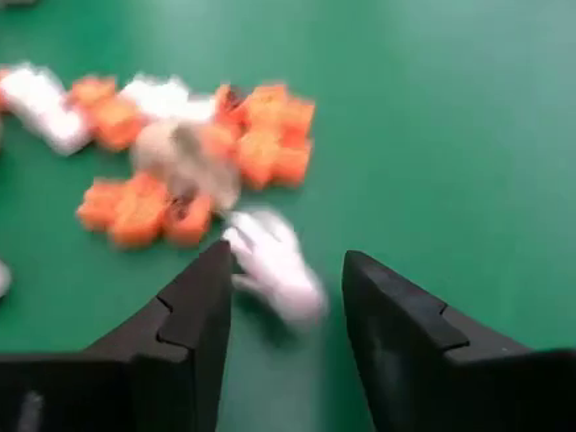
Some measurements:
How far away is the white skeleton figurine @ column 281, row 279 from the hand's fingertips?
=> 0.6 cm
